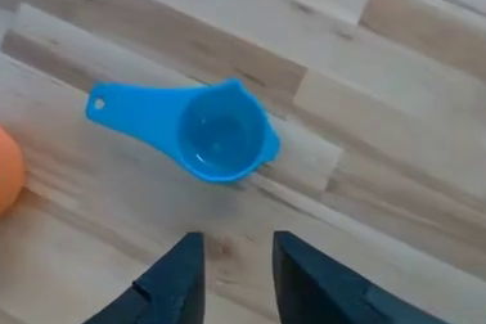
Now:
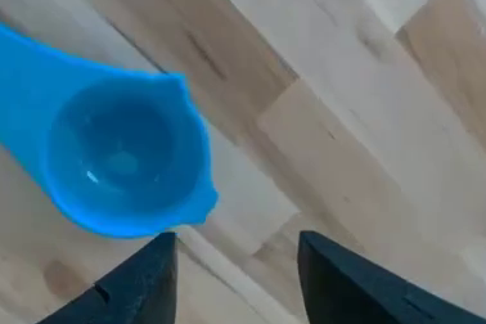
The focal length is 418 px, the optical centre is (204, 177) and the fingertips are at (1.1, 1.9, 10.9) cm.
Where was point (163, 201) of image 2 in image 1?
[249, 156]
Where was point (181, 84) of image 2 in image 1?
[240, 84]
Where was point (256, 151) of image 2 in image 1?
[302, 120]
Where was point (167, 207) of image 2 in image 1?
[252, 155]
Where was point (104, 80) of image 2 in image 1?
[198, 95]
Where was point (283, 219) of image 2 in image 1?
[335, 158]
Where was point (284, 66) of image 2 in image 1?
[297, 65]
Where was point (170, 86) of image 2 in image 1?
[233, 86]
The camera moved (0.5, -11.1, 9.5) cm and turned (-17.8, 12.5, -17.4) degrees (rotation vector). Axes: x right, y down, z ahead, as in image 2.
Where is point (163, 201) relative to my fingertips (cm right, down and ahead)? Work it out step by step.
Same point in image 1: (249, 156)
Lens distortion: small
Corrected for the turn = (249, 156) rotated by (17.8, -12.5, 17.4) degrees = (183, 22)
Shift in y = 22 - 201 = -179 px
Pixels from centre = 22 - 177 = -155 px
Depth = (focal length * move down - pixels from centre * move ahead) / shift = (418 * (-11.1) - (-155) * 9.5) / (-179) = (-4639.8 - (-1472.5)) / (-179) = -3167.3 / (-179) = 17.7 cm
Right of the camera = (x - centre x) * depth / focal length = (163 - 204) * 17.7 / 418 = -1.7 cm
Down from the camera = (y - centre y) * depth / focal length = (201 - 177) * 17.7 / 418 = 1.0 cm
Offset = (right, down, depth) - fingertips = (-1.7, 1.0, 17.7) - (1.1, 1.9, 10.9) = (-2.8, -0.9, 6.8) cm
If I closed now, would that point be between the fingertips? no
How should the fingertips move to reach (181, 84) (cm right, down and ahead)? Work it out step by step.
Same point in image 1: (240, 84)
Lens distortion: small
Corrected for the turn = (240, 84) rotated by (17.8, -12.5, 17.4) degrees = (199, -62)
Shift in y = -62 - 84 = -146 px
Pixels from centre = -62 - 177 = -239 px
Depth = (focal length * move down - pixels from centre * move ahead) / shift = (418 * (-11.1) - (-239) * 9.5) / (-146) = (-4639.8 - (-2270.5)) / (-146) = -2369.3 / (-146) = 16.2 cm
Right of the camera = (x - centre x) * depth / focal length = (181 - 204) * 16.2 / 418 = -0.9 cm
Down from the camera = (y - centre y) * depth / focal length = (84 - 177) * 16.2 / 418 = -3.6 cm
Offset = (right, down, depth) - fingertips = (-0.9, -3.6, 16.2) - (1.1, 1.9, 10.9) = (-2.0, -5.5, 5.3) cm
If I closed now, would that point be between the fingertips? no
